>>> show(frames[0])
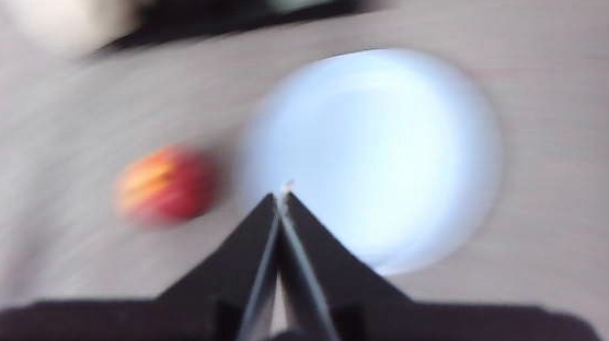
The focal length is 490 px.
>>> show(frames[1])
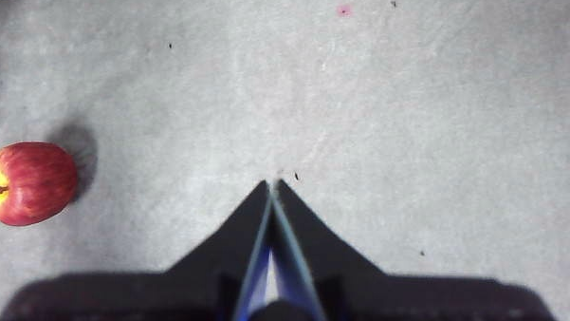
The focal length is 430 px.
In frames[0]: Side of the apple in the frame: left.
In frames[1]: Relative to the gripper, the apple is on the left.
